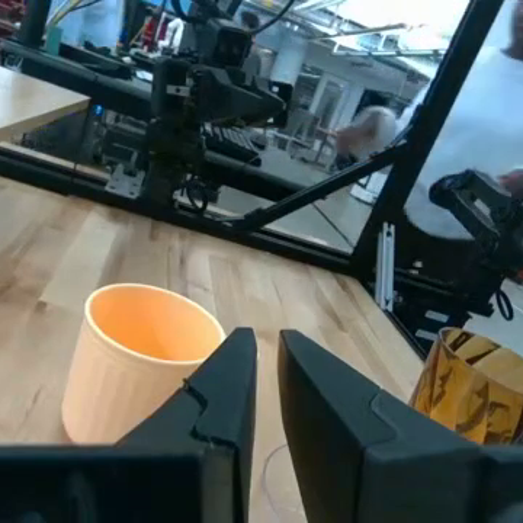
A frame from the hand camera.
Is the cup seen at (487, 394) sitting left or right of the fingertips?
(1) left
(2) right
2
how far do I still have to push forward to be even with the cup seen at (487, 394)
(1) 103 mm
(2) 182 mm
2
